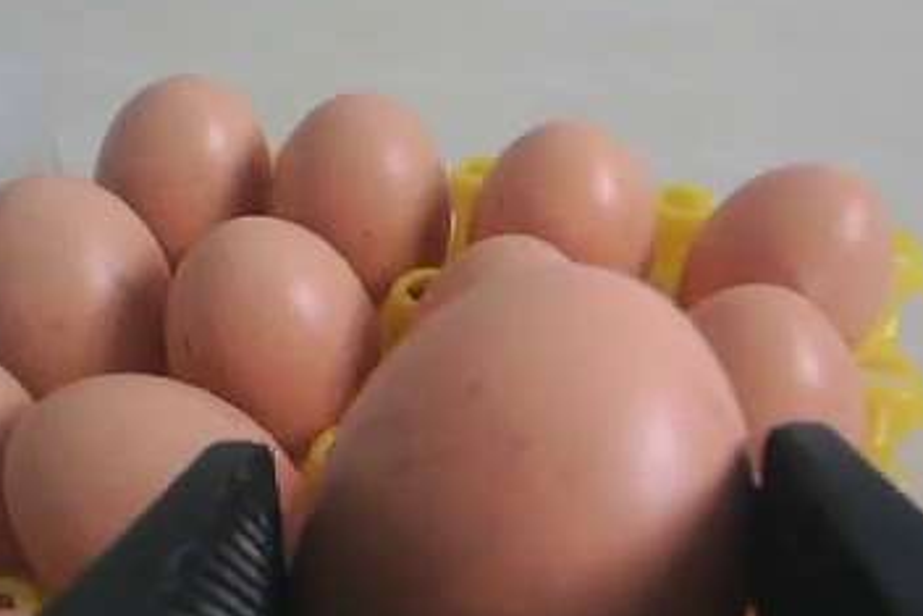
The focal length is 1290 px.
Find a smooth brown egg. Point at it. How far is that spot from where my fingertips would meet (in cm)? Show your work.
Where the fingertips would meet: pixel (516, 531), depth ≈ 12.0 cm
Smooth brown egg: pixel (808, 231), depth ≈ 26.9 cm
Ahead = object depth - fingertip depth = 26.9 - 12.0 = 14.9 cm
Right of the fingertips ≈ 6.3 cm
Down from the fingertips ≈ -2.0 cm
Total distance = sqrt(ahead^2 + right^2 + down^2) = sqrt(14.9^2 + 6.3^2 + (-2.0)^2) = 16.3 cm
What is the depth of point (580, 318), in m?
0.117
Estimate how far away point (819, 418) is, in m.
0.234
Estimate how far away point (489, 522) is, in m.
0.105
